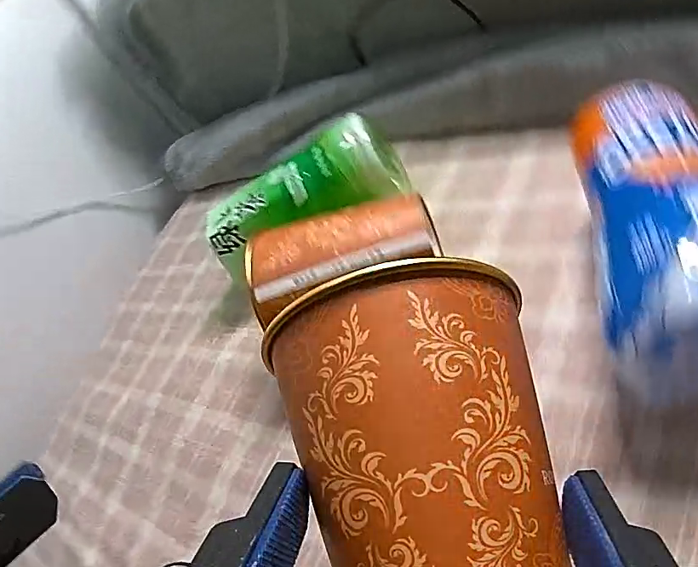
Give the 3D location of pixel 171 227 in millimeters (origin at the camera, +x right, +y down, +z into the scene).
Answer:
(-176, -58, 499)

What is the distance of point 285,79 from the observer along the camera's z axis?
43.1 cm

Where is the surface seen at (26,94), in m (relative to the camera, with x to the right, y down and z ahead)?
(-0.329, -0.196, 0.432)

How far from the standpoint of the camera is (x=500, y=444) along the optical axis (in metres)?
0.10

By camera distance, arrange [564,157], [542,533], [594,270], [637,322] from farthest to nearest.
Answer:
1. [564,157]
2. [594,270]
3. [637,322]
4. [542,533]

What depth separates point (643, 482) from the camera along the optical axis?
15.1 centimetres

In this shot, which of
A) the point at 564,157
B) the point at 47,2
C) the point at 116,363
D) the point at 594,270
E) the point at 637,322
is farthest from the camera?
the point at 47,2

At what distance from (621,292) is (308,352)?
99 mm

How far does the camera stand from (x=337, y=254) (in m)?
0.23

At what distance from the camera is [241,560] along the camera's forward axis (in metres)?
0.08

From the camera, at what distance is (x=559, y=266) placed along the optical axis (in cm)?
23.1

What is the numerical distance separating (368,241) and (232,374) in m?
0.13

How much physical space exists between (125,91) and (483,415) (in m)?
0.56

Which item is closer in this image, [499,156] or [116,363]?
[499,156]

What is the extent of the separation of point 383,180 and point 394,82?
11.3 cm

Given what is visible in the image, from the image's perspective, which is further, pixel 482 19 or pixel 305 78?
pixel 305 78

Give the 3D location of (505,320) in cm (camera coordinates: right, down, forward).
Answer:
(3.5, 0.8, 11.5)

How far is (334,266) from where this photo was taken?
227mm

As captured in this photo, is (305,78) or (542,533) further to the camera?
(305,78)

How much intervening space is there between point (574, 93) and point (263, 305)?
209 millimetres

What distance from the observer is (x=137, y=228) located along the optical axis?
0.55m

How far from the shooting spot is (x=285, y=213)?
29.4 centimetres

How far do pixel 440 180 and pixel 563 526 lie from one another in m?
0.25
